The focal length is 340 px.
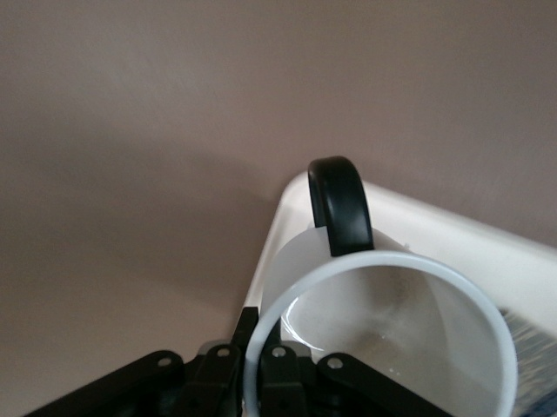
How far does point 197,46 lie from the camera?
0.923 feet

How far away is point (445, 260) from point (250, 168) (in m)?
0.184

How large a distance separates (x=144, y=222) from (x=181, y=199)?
0.134 ft

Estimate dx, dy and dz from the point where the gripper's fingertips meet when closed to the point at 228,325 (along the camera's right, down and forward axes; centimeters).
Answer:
(-3.8, 4.1, 14.2)

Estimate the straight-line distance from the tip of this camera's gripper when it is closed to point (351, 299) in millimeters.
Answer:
56

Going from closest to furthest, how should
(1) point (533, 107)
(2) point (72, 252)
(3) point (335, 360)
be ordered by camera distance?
(3) point (335, 360) < (1) point (533, 107) < (2) point (72, 252)

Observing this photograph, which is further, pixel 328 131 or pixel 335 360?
pixel 328 131

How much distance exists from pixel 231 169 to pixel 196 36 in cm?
11.5

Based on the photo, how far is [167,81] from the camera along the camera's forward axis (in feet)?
0.938

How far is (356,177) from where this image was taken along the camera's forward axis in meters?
0.126

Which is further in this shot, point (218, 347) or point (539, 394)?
point (539, 394)

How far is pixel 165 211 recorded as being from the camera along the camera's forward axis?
298 mm

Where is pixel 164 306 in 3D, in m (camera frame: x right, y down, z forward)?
(-0.107, 0.086, 0.307)

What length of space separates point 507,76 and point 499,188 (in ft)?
0.295

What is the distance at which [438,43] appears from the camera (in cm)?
27.0

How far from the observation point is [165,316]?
1.011 feet

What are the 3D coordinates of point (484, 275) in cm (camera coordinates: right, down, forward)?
(17.3, 5.4, 28.5)

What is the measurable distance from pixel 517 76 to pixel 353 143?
0.461 ft

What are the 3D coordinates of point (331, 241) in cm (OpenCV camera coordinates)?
(1.8, 1.1, 12.3)

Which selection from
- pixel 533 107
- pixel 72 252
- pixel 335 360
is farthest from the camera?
pixel 72 252

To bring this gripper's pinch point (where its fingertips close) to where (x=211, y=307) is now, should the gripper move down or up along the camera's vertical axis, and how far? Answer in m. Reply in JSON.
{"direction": "down", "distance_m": 0.024}

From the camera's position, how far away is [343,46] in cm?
27.5

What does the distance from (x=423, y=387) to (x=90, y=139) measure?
309 millimetres

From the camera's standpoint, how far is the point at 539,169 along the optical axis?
0.276m

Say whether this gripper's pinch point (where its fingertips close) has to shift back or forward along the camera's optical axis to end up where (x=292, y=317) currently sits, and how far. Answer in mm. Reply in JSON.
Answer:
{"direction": "forward", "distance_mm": 34}

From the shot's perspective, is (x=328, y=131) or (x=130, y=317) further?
(x=130, y=317)

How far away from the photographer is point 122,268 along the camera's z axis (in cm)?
30.6
